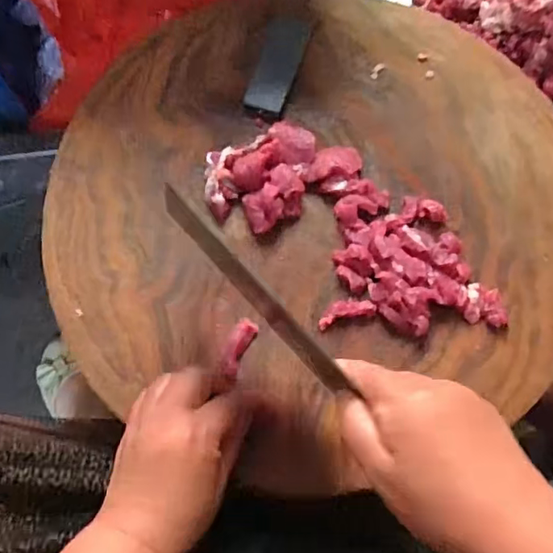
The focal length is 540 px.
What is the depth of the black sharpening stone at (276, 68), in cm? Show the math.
Edge pixels: (293, 18), (262, 115)
Actual size ≈ 9.6 cm
Size in pixels = √((293 - 262)² + (115 - 18)²) = 102 px
Distance = focal length × actual size / size in pixels = 540 × 9.6 / 102 = 50.8 cm
